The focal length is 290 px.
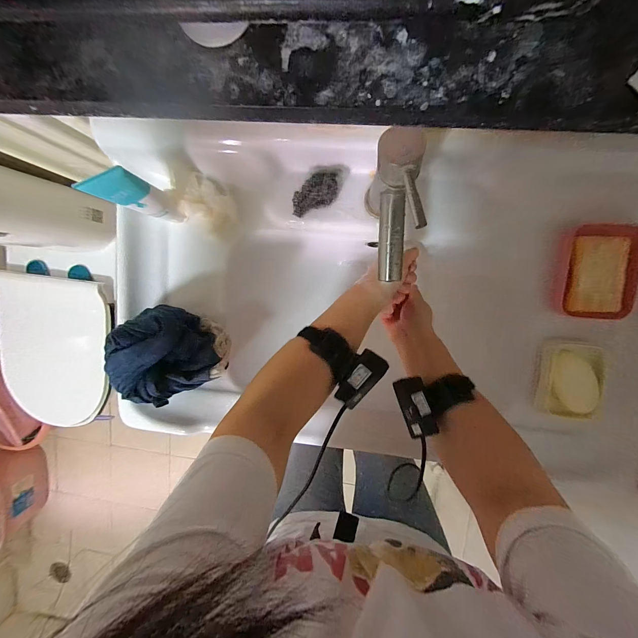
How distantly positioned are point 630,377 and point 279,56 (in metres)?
0.62

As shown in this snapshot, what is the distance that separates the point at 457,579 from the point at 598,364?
1.260ft

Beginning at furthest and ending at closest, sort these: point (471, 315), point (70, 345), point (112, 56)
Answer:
point (70, 345) > point (471, 315) > point (112, 56)

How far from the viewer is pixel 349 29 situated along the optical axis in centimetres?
14.9

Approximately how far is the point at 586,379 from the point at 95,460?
6.487ft

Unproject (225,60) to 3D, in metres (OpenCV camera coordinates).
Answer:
(-0.050, -0.139, 0.157)

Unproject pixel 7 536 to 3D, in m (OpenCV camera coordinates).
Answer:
(-1.454, 1.015, 1.374)

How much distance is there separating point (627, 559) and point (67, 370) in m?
1.63

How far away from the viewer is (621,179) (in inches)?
16.61

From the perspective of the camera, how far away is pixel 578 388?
433 mm

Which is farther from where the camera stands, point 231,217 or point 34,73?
point 231,217

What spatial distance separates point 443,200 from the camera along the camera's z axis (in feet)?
1.38

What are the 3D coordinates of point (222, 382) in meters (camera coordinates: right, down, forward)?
(-0.176, 0.115, 0.534)

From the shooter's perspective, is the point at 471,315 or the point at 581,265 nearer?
the point at 581,265

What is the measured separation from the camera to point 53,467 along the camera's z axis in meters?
1.47

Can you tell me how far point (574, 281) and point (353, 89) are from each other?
447 mm

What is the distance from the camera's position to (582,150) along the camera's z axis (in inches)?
16.78

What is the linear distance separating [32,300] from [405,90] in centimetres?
129.9

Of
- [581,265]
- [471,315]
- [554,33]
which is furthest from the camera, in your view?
[471,315]

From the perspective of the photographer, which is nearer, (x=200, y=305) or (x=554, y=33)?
(x=554, y=33)

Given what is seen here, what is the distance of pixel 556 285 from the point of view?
42.8 cm

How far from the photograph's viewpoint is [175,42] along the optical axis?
6.23 inches

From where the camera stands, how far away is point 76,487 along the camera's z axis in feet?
5.05
